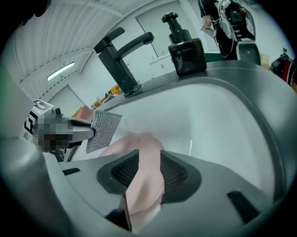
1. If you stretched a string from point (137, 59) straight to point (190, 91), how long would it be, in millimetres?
2856 mm
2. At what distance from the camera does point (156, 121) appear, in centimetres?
20.0 cm
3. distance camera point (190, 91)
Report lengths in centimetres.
12.7 cm
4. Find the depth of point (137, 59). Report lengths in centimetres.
206.3 cm
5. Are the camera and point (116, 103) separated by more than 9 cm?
yep
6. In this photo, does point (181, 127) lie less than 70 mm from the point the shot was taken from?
nope
